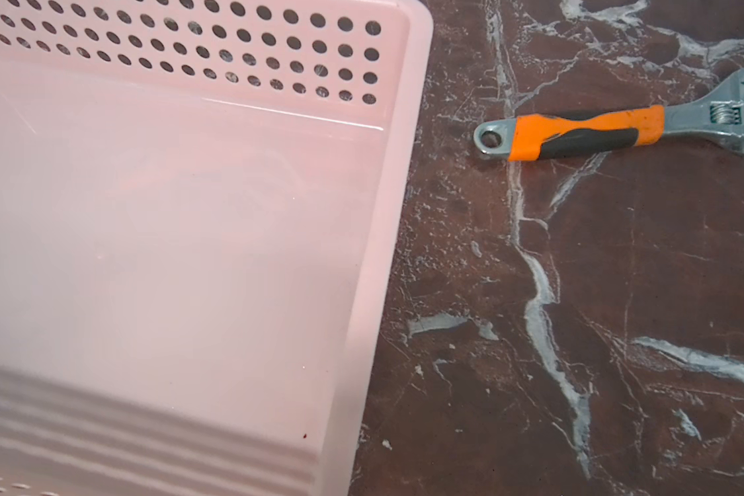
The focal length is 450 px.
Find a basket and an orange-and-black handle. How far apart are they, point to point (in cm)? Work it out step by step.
Basket: pixel (55, 250), depth ≈ 27.0 cm
Orange-and-black handle: pixel (531, 137), depth ≈ 27.2 cm
Difference across the image ≈ 29.6 cm
Depth difference = 27.2 - 27.0 = 0.2 cm
Total distance = √(difference across the image² + depth difference²) = √(29.6² + 0.2²) = 29.6 cm
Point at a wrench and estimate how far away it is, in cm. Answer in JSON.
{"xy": [725, 118], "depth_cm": 27.7}
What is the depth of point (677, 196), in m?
0.27
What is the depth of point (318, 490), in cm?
14.7
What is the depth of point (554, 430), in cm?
23.0
